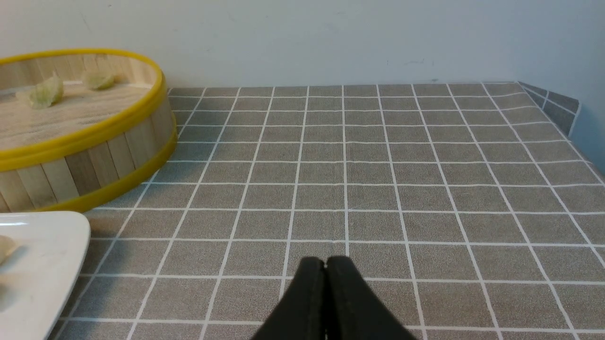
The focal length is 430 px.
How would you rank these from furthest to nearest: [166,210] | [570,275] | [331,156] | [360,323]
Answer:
[331,156] > [166,210] > [570,275] > [360,323]

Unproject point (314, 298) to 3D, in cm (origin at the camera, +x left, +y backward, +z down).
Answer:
(-0.1, -9.1, 2.6)

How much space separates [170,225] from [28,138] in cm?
21.3

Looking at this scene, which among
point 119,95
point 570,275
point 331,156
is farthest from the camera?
point 119,95

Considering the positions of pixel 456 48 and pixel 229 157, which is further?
pixel 456 48

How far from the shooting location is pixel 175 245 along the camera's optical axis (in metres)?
0.341

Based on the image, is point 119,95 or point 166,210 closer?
point 166,210

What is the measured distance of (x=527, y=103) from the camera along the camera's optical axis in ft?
1.756

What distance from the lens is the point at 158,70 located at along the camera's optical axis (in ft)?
1.539

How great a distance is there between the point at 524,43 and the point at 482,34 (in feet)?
0.196

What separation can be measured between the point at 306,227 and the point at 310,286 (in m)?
0.258

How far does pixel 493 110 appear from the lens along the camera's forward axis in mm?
520

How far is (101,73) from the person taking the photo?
1.743ft

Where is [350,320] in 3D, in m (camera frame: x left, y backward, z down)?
(-0.007, -0.082, 0.027)

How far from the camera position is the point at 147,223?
14.41 inches

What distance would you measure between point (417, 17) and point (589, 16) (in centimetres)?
21.9

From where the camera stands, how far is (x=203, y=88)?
609 mm

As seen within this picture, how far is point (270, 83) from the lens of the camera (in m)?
0.605

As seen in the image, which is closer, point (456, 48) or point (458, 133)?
point (458, 133)

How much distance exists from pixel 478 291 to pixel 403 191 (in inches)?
4.74

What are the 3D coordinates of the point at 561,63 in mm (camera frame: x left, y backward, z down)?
(-339, -584, -155)

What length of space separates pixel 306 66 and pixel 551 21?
32.1cm

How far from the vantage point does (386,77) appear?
0.598 m
